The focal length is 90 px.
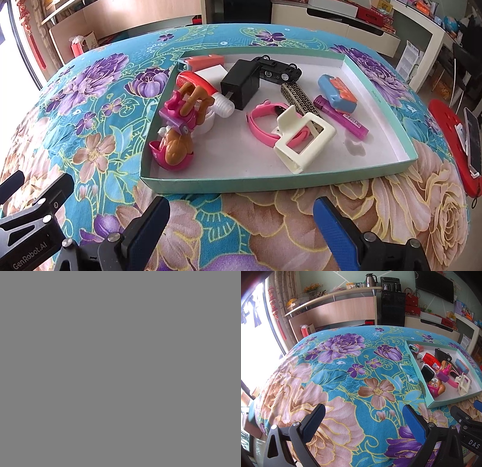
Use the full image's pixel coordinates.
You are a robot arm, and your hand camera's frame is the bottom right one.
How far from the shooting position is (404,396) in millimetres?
172

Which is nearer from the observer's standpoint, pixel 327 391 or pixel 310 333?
pixel 327 391

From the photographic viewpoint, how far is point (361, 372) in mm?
225

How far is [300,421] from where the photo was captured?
14.9 cm

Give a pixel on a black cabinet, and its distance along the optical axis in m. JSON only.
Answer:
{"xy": [392, 308], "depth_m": 0.957}

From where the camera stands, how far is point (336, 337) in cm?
38.6

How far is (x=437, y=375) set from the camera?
0.140m

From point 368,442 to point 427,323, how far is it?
1.642 metres

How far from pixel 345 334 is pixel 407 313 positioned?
4.387 feet

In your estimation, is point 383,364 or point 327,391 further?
point 383,364

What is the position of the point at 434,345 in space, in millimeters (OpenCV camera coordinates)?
(271, -124, 262)

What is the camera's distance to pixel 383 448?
0.368 ft

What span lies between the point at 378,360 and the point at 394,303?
1.187 meters

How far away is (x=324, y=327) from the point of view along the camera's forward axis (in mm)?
1403

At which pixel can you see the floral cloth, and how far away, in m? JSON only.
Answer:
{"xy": [346, 364], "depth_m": 0.251}

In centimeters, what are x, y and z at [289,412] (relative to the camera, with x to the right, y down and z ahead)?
(-18.1, 8.6, 16.1)

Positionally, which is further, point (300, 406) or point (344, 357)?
point (344, 357)

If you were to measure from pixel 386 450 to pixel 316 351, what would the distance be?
367 mm

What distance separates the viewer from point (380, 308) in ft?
3.900
